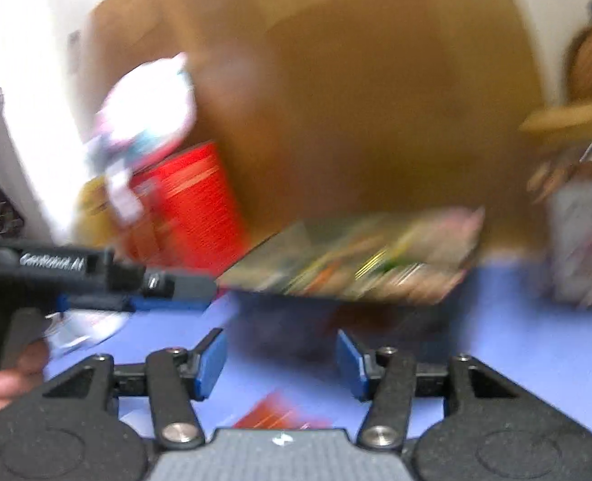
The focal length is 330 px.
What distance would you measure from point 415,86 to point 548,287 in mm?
226

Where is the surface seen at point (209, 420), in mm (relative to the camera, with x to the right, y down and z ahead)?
(-69, 145, 238)

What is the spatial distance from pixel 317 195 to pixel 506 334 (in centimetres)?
28.1

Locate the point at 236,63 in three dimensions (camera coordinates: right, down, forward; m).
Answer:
(-0.072, -0.224, 0.381)

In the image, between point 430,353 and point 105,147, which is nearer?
point 430,353

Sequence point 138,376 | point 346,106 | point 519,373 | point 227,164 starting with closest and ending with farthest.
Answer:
point 138,376 → point 519,373 → point 346,106 → point 227,164

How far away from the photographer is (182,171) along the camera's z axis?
1.296 ft

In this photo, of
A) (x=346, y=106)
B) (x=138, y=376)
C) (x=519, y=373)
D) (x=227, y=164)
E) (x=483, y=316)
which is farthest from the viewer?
(x=227, y=164)

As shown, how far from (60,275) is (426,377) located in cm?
15.7

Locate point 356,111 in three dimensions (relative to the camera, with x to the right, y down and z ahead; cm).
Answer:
(6.6, -13.8, 34.0)

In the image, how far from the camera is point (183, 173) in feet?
1.300

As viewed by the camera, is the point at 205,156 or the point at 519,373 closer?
the point at 519,373

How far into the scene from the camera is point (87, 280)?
139mm

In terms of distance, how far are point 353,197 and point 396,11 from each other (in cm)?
22.0

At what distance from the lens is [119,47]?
470mm

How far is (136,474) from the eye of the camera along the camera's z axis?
1.55 inches

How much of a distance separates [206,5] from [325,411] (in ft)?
1.537

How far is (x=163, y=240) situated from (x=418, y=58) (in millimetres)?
377

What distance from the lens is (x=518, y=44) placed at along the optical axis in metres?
0.214

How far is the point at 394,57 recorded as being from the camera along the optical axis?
11.26 inches

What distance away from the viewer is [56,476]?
0.033m

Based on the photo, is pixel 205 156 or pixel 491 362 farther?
pixel 205 156

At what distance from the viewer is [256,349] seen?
0.310 m
